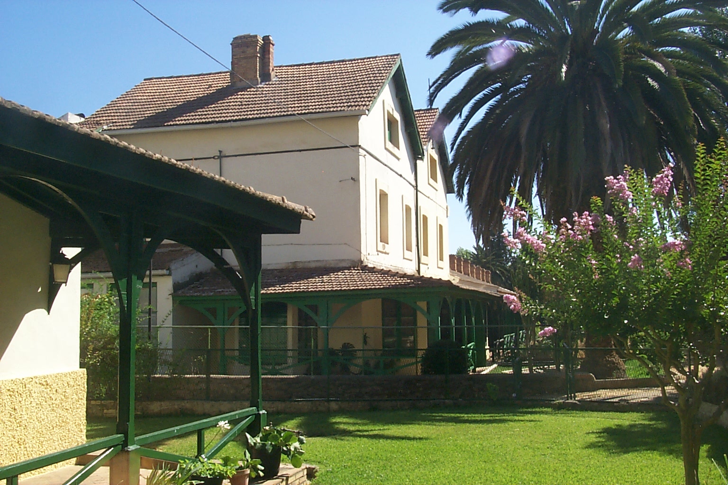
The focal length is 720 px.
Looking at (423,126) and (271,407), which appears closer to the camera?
(271,407)

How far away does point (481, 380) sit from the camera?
1648 centimetres

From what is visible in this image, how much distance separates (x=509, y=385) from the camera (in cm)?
1641

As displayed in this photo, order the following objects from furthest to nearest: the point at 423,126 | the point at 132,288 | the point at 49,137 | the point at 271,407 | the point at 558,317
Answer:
1. the point at 423,126
2. the point at 271,407
3. the point at 558,317
4. the point at 132,288
5. the point at 49,137

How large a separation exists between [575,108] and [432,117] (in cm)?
1298

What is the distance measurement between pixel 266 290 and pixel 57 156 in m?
14.4

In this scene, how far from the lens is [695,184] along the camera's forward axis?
16.8 m

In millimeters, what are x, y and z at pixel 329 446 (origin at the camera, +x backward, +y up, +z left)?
(-11477, -3238, 552)

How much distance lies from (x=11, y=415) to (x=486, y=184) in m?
13.6

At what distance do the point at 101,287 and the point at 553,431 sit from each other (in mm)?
12086

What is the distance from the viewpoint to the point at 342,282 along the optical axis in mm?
19266

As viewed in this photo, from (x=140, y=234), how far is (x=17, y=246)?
206cm

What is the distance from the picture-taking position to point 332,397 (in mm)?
16391

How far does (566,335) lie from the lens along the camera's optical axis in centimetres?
1777

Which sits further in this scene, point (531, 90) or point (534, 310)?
point (531, 90)

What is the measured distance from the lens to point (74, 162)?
199 inches

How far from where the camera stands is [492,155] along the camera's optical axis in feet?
61.1

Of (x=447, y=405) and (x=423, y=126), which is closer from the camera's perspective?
(x=447, y=405)

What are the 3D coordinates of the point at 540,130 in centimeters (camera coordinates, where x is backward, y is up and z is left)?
(-1738, 270, -422)

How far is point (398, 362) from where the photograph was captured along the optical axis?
64.1ft

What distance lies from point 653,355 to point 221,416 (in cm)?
470

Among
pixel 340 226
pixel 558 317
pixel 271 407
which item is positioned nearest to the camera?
pixel 558 317

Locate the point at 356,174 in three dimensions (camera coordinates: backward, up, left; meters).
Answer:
(-20.64, 1.94, 0.22)
